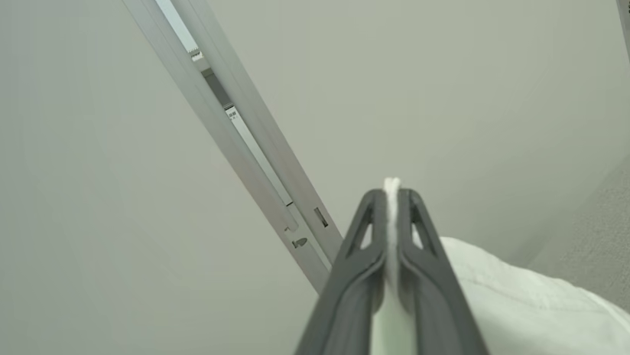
(1) What distance is point (446, 39) from the camera at in inches?
Solution: 26
(2) Tell me the distance from the viewpoint to point (207, 236). [inches]
Solution: 21
(3) Which has the larger depth value, point (579, 139) or point (328, 94)?
Solution: point (579, 139)
(4) Please estimate how far point (36, 98) lies from point (328, 94). [inches]
Solution: 14
(5) Depth to point (36, 98), please. [inches]
Solution: 18
